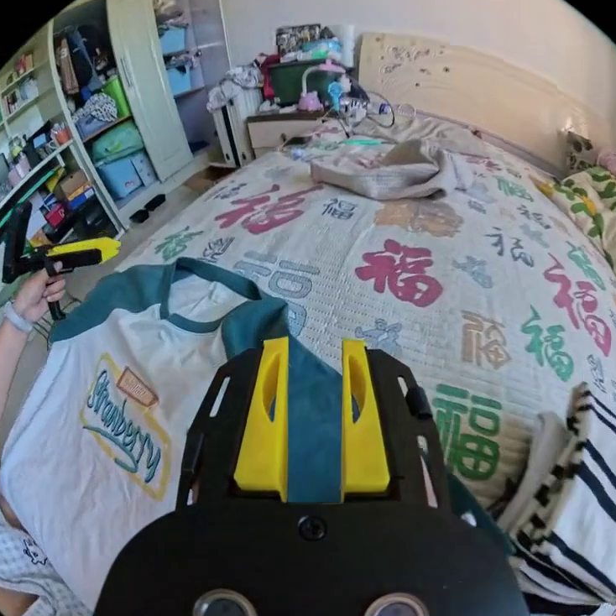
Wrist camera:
From the viewpoint of this photo, the surface at (243, 398) is 3.1 inches away.
Comparing how far the surface at (444, 265) and the surface at (336, 373) are from the camera, the nearer is the surface at (336, 373).
Judging by eye, the surface at (304, 288) is 11.1 inches from the camera.
The surface at (216, 354) is at a depth of 8.9 inches.
The image puts the surface at (216, 326) at a depth of 9.7 inches.
The surface at (152, 395) is at a depth of 8.1 inches.
The 3D distance between the surface at (336, 373) and the surface at (216, 326) comes to 5.4 inches.
